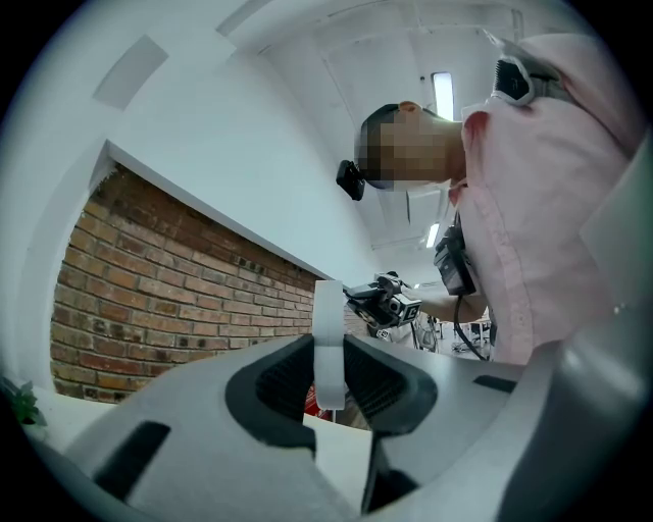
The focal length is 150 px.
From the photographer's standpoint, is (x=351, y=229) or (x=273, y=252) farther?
(x=351, y=229)

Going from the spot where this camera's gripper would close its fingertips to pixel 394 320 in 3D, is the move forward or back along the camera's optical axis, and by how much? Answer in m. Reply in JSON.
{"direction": "forward", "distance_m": 0.236}

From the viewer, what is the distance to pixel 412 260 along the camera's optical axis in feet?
12.76

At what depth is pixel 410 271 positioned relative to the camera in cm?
411.9

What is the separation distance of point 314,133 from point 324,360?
2.09 m

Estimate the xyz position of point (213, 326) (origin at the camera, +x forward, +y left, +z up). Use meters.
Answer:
(0.540, 0.482, -0.287)

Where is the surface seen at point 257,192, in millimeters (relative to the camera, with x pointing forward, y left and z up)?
(694, 343, 340)

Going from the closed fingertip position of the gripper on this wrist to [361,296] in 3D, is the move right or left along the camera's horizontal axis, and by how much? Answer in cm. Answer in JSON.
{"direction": "right", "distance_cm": 7.8}

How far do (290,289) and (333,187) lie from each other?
4.408 feet

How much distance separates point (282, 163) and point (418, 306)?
1072 millimetres

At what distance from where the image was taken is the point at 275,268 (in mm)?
939

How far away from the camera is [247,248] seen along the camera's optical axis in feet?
2.51

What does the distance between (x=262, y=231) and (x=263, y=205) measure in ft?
0.47

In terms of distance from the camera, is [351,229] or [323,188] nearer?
[323,188]

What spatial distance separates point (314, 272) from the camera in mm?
1201

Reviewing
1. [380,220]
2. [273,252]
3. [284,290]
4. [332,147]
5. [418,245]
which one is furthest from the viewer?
[418,245]

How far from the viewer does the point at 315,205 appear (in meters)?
1.28

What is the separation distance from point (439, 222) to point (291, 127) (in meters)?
3.40

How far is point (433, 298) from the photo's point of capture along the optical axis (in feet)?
1.20

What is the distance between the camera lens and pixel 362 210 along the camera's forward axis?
2.83 m

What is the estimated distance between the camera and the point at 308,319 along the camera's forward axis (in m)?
1.16

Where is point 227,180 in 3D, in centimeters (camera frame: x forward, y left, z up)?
(53.5, 41.6, 33.2)

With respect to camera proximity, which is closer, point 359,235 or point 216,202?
point 216,202

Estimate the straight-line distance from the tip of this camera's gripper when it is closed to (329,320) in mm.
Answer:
9

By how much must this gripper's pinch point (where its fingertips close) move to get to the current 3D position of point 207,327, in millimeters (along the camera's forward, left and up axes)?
(406, 503, -230)

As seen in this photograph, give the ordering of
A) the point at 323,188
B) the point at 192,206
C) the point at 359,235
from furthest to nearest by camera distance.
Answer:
the point at 359,235 > the point at 323,188 > the point at 192,206

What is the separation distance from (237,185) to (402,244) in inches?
150.63
